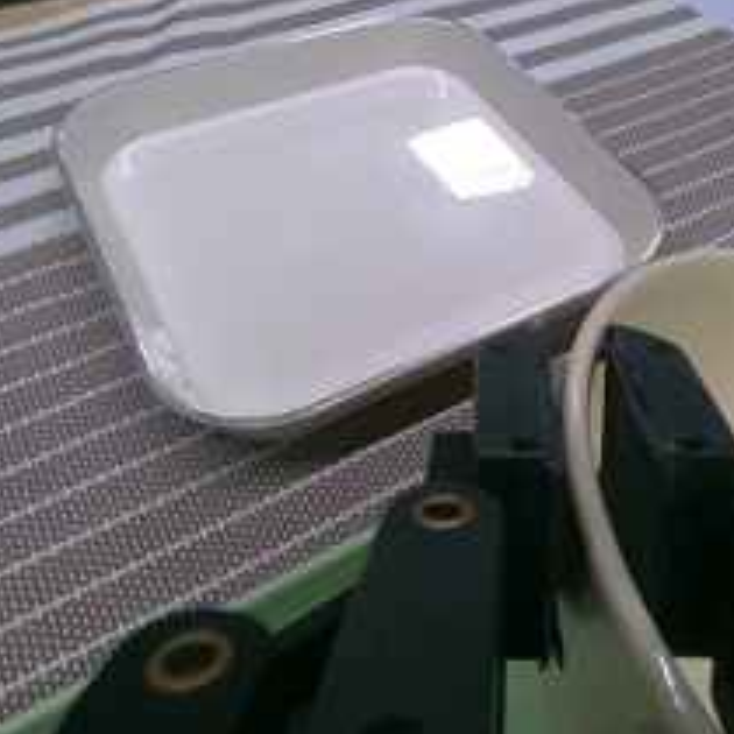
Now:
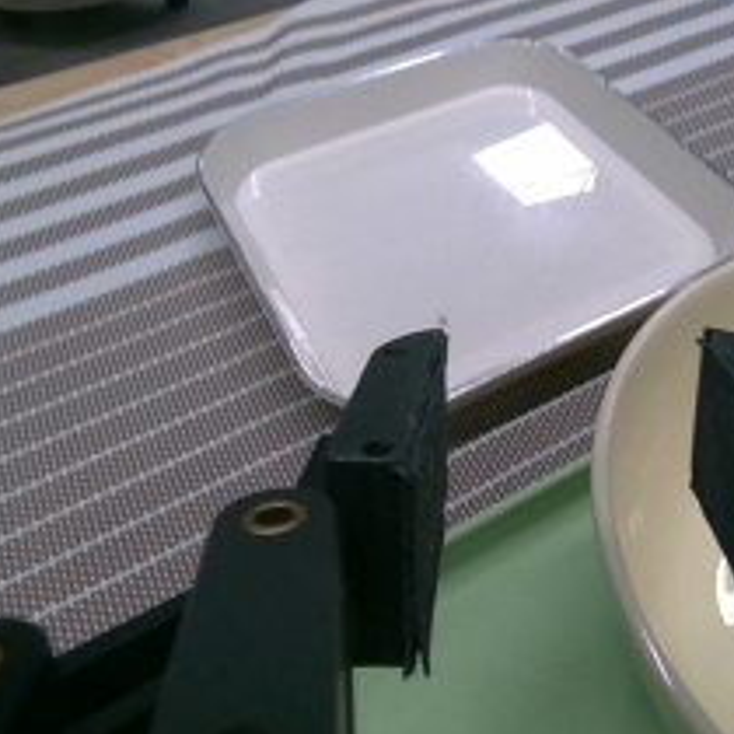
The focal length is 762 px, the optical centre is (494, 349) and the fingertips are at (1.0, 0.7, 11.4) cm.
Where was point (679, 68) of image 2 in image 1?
[604, 58]
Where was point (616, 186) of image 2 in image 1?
[528, 181]
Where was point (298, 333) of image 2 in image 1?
[155, 332]
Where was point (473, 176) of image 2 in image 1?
[374, 163]
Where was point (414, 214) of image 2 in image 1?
[304, 202]
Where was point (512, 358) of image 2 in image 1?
[401, 363]
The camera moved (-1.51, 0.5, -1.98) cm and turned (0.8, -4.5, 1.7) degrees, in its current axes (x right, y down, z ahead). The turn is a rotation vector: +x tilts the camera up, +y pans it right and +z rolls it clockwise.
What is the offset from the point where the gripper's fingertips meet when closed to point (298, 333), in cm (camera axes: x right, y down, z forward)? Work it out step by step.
Match in image 1: (155, 332)
Lens distortion: small
Without the rotation = (155, 332) rotated by (-0.8, 4.5, -1.7) degrees = (224, 352)
Parallax in x = 224 − 298 = -74 px
Pixels from centre = 224 − 494 = -270 px
Depth = (focal length × move right − pixels from centre × move ahead) ÷ parallax = (762 × (-1.51) − (-270) × (-1.98)) ÷ (-74) = (-1150.62 − 534.6) ÷ (-74) = -1685.22 ÷ (-74) = 22.8 cm
Right of the camera = (x − centre x) × depth ÷ focal length = (298 − 494) × 22.8 ÷ 762 = -5.9 cm
Down from the camera = (y − centre y) × depth ÷ focal length = (333 − 349) × 22.8 ÷ 762 = -0.5 cm
From the fingertips = (right, down, depth) − fingertips = (-5.9, -0.5, 22.8) − (1.0, 0.7, 11.4) = (-6.9, -1.2, 11.4) cm
Would closing now pinch that exact spot? no
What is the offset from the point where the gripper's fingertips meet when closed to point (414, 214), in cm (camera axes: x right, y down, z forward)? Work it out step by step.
Match in image 1: (304, 202)
Lens distortion: small
Without the rotation = (304, 202) rotated by (-0.8, 4.5, -1.7) degrees = (363, 220)
Parallax in x = 363 − 414 = -51 px
Pixels from centre = 363 − 494 = -131 px
Depth = (focal length × move right − pixels from centre × move ahead) ÷ parallax = (762 × (-1.51) − (-131) × (-1.98)) ÷ (-51) = (-1150.62 − 259.38) ÷ (-51) = -1410 ÷ (-51) = 27.6 cm
Right of the camera = (x − centre x) × depth ÷ focal length = (414 − 494) × 27.6 ÷ 762 = -2.9 cm
Down from the camera = (y − centre y) × depth ÷ focal length = (214 − 349) × 27.6 ÷ 762 = -4.9 cm
From the fingertips = (right, down, depth) − fingertips = (-2.9, -4.9, 27.6) − (1.0, 0.7, 11.4) = (-3.9, -5.6, 16.2) cm
Would closing now pinch that exact spot? no
